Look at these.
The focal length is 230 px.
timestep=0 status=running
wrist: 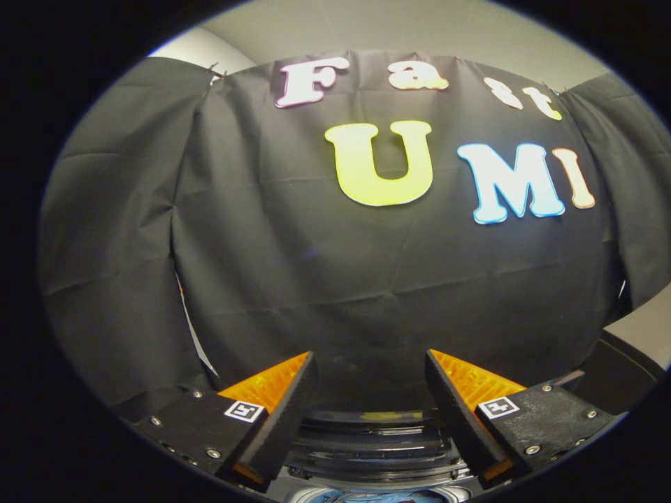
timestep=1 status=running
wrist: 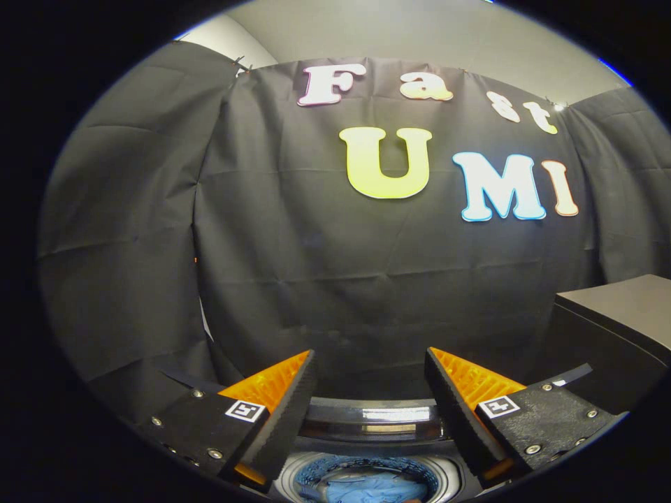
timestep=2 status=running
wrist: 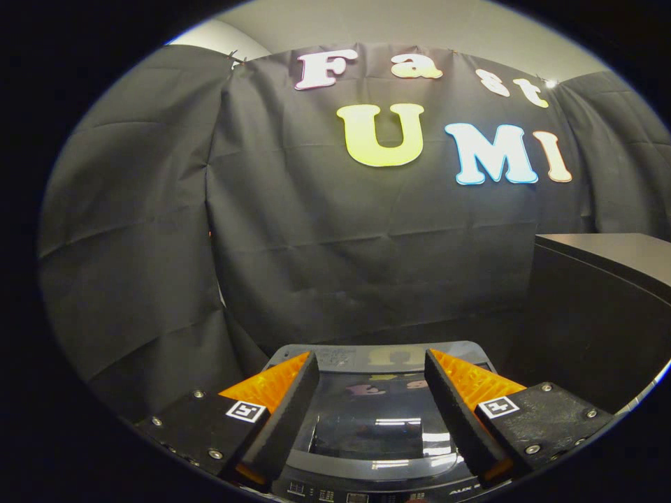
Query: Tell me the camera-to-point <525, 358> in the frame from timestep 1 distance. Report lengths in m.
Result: 0.608 meters
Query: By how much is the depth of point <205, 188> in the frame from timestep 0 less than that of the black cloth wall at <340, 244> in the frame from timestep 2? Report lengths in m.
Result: 0.201 meters
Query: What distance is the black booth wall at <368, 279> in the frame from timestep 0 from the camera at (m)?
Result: 0.607 meters
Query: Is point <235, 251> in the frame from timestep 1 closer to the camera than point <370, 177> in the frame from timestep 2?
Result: yes
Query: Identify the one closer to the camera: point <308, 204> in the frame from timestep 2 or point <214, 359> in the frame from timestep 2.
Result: point <214, 359> in the frame from timestep 2
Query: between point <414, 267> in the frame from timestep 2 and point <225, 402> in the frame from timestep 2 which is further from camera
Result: point <414, 267> in the frame from timestep 2
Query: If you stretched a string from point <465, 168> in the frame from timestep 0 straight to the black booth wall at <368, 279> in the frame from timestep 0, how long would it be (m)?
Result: 0.497 meters
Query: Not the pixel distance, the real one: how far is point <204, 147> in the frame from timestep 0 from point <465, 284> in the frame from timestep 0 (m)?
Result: 0.948 meters
